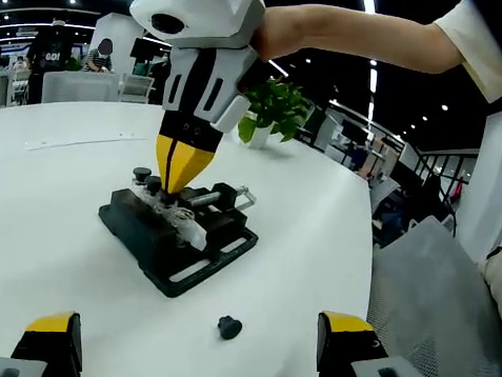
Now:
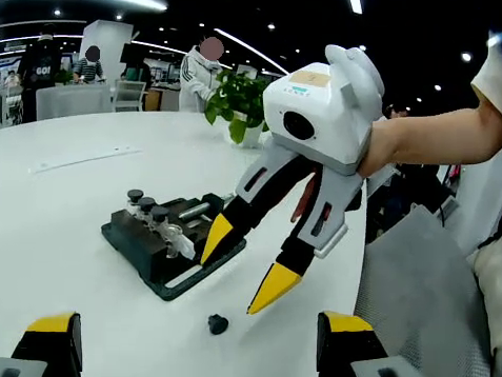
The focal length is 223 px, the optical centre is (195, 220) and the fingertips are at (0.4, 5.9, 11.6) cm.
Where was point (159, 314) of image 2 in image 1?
[163, 311]
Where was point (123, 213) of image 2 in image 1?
[126, 192]
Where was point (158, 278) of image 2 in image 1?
[161, 270]
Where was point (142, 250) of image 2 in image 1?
[145, 235]
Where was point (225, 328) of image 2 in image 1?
[238, 332]
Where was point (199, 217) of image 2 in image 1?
[207, 208]
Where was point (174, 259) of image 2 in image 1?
[181, 249]
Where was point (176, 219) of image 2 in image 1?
[186, 203]
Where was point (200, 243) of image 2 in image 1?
[212, 233]
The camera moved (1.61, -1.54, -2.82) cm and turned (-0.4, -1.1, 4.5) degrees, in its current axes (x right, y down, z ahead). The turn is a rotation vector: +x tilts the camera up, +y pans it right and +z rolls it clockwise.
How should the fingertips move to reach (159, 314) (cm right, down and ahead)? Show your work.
In image 1: (163, 311)
Lens distortion: too large to triangulate
Depth by eye ≈ 19.4 cm
Right of the camera ≈ -3.4 cm
Down from the camera ≈ 8.9 cm
Offset = (right, down, depth) - fingertips = (-3.4, 8.9, 19.4) - (0.4, 5.9, 11.6) = (-3.8, 3.0, 7.8) cm
If I closed now, would that point be between the fingertips? no
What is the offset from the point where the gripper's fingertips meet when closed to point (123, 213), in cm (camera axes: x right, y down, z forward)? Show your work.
In image 1: (126, 192)
Lens distortion: small
Without the rotation = (126, 192) rotated by (0.4, 1.1, -4.5) degrees = (129, 196)
Parallax in y = 196 - 213 = -17 px
Pixels from centre = 196 - 220 = -24 px
Depth = (focal length * move down - pixels from centre * move ahead) / parallax = (223 * (-1.54) - (-24) * (-2.82)) / (-17) = (-343.42 - 67.68) / (-17) = -411.1 / (-17) = 24.2 cm
Right of the camera ≈ -8.2 cm
Down from the camera ≈ -0.8 cm
Offset = (right, down, depth) - fingertips = (-8.2, -0.8, 24.2) - (0.4, 5.9, 11.6) = (-8.6, -6.7, 12.6) cm
If I closed now, would that point be between the fingertips? no
